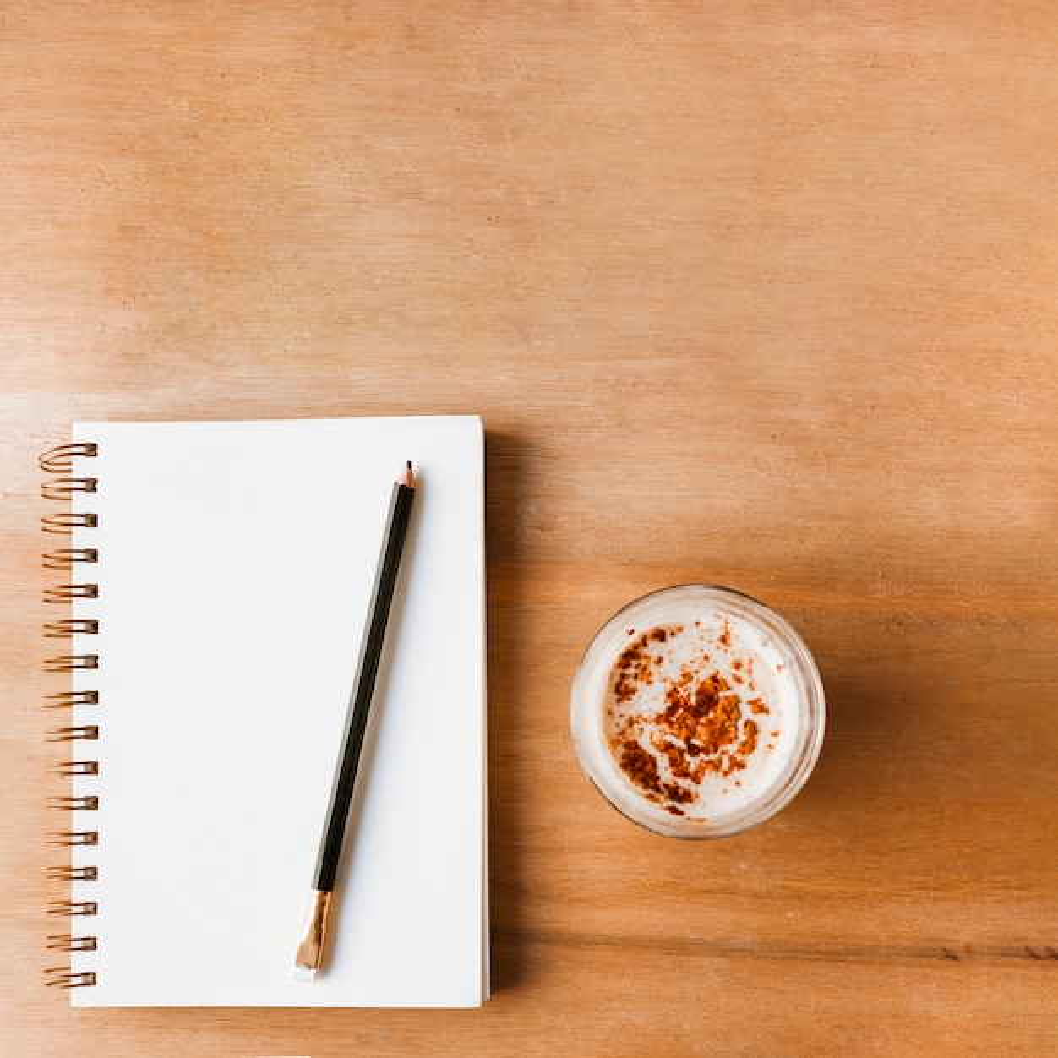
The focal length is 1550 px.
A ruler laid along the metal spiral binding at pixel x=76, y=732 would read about 8 inches.
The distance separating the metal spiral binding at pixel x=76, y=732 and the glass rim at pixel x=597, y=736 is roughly 7 inches.
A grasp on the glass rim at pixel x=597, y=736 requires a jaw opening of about 3 inches.
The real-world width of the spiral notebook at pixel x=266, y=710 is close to 6 inches.
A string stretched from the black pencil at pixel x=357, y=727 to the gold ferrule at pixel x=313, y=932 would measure 3 inches.
